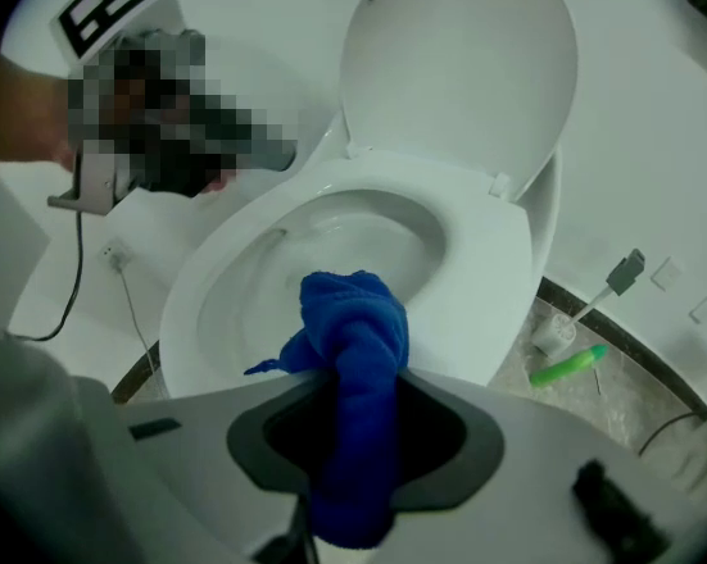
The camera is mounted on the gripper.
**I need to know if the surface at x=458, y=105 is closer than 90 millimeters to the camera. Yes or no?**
no

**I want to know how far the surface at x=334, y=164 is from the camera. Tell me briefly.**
The camera sees the surface at x=334, y=164 at a depth of 32 centimeters.

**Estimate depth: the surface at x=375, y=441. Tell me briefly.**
In camera coordinates, the surface at x=375, y=441 has a depth of 8 centimeters.

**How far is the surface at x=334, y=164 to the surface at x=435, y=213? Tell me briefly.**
The Euclidean distance from the surface at x=334, y=164 to the surface at x=435, y=213 measures 22 centimeters.

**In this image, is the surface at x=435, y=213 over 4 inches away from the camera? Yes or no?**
yes

